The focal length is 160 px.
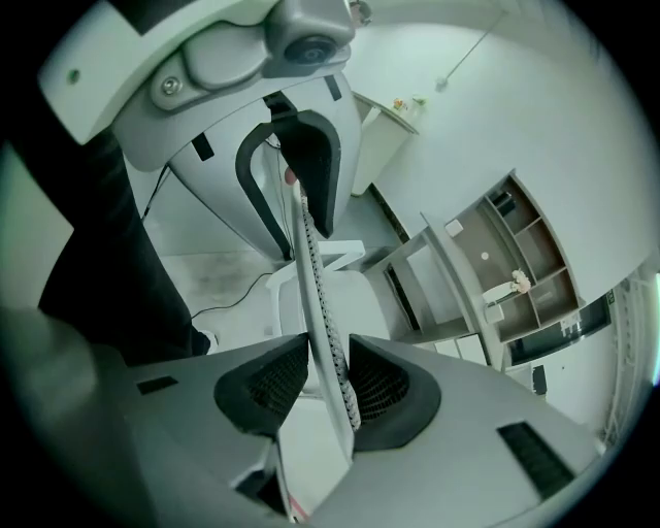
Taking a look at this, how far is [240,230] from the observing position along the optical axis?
7.9 cm

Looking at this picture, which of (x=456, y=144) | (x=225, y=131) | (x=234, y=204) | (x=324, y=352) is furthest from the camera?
(x=456, y=144)

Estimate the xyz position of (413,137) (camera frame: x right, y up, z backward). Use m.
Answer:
(0.753, 1.127, -1.094)

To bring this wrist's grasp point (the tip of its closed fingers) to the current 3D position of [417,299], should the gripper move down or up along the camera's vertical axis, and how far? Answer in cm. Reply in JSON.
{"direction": "down", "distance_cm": 23.6}

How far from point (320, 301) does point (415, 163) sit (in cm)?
155.8

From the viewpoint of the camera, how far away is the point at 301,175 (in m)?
0.120

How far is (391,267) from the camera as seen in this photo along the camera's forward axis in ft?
4.657

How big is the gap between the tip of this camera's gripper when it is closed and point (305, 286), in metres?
0.037

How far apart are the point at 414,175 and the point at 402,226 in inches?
18.45

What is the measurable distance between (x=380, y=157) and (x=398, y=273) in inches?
37.45

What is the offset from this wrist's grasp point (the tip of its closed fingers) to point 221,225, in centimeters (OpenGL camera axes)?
(-54.4, 23.4, -57.4)

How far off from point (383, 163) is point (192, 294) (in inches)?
65.24

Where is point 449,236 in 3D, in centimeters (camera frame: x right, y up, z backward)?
(75.5, 15.6, -84.1)

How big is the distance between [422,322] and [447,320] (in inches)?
8.76

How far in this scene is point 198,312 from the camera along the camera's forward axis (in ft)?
2.170

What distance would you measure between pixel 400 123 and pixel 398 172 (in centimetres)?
52.9

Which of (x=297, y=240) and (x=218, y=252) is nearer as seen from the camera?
(x=297, y=240)

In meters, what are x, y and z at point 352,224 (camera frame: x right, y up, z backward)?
(0.172, 0.291, -1.196)

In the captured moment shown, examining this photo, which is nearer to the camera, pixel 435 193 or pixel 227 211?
pixel 227 211

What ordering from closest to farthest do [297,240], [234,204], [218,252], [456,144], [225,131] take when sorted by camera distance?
[225,131] < [234,204] < [297,240] < [218,252] < [456,144]

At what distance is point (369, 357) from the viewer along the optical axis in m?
0.087

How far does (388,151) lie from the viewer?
104.9 centimetres

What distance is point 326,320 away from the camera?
0.106 m

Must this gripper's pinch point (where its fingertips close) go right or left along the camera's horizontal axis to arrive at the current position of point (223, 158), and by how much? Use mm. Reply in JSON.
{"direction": "left", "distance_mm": 39}

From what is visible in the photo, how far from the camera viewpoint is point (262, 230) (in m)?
0.086

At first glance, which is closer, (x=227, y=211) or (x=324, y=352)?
(x=227, y=211)

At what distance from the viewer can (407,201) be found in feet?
4.160
